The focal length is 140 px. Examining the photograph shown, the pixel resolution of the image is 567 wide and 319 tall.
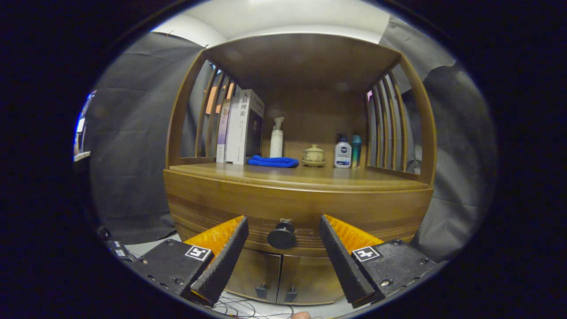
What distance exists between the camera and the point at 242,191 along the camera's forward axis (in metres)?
0.197

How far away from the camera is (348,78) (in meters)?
0.381

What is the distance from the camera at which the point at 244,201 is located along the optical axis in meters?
0.197

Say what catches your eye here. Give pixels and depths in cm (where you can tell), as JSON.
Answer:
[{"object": "lidded cup", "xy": [313, 155], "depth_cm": 45.8}, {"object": "cabinet", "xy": [199, 208], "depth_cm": 20.8}, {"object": "pump bottle", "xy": [277, 139], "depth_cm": 49.7}, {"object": "countertop", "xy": [310, 174]}, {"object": "knob", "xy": [281, 237], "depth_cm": 15.3}, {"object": "blue cloth", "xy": [273, 161], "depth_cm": 40.3}]

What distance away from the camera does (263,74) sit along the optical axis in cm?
41.3

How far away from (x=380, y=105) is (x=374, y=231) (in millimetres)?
417

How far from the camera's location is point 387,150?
13.47 inches

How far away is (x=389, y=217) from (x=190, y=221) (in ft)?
1.193

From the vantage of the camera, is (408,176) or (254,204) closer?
(254,204)

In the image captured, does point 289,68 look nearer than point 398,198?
No

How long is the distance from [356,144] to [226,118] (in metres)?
0.463

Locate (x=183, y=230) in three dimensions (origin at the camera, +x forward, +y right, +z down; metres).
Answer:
(0.218, -0.236, 0.177)

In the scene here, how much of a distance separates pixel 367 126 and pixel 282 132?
0.336 m

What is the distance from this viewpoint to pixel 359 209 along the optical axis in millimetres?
175

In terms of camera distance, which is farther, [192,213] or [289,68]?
[289,68]

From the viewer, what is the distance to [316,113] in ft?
1.717

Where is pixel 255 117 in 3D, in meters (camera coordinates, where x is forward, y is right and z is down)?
(0.457, -0.108, -0.173)

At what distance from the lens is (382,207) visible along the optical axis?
169mm
